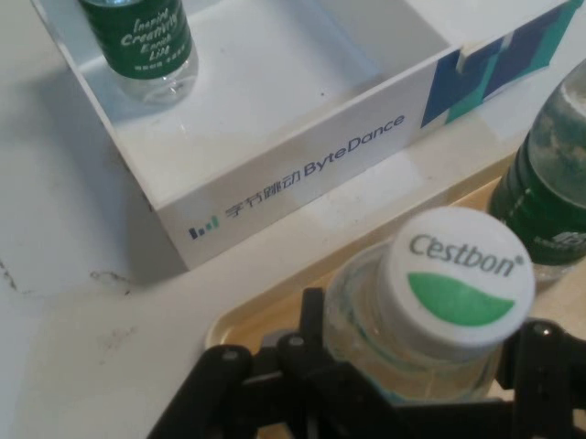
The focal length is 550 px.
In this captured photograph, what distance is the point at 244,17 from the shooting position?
442mm

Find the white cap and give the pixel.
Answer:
(458, 278)

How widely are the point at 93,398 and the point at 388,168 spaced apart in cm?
23.0

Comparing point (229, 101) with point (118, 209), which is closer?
point (118, 209)

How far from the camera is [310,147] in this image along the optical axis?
312 millimetres

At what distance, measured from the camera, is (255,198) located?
12.61 inches

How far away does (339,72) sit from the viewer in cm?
41.3

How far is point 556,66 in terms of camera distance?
41.5 cm

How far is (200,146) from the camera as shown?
1.265 ft

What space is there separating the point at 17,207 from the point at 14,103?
3.53 inches

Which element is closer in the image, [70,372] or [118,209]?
[70,372]

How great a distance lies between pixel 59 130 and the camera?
396mm

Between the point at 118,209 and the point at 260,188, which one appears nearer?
the point at 260,188

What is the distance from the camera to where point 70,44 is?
0.398 metres

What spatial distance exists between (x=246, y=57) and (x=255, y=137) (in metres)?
0.075

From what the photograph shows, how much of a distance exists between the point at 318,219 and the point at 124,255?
12.5 centimetres

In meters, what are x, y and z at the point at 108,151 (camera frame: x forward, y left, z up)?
(0.387, 0.129, 0.047)

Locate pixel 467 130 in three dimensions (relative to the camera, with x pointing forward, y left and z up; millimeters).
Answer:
(390, -122, 62)
